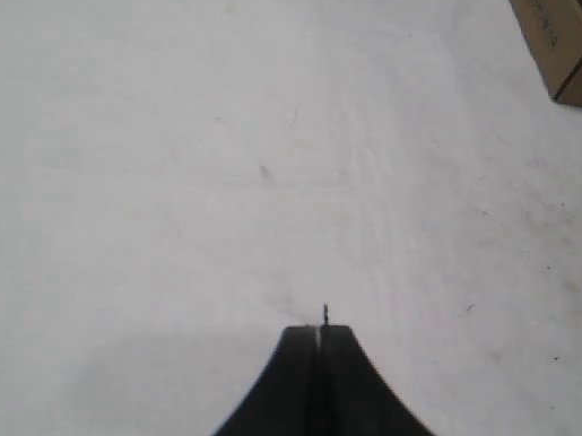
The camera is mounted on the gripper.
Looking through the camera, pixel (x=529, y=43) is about 17 inches away.
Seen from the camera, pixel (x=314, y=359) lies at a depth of 4 inches.
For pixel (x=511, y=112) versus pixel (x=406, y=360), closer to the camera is pixel (x=406, y=360).
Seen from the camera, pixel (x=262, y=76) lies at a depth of 13 inches.
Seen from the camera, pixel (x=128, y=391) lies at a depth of 8 inches.
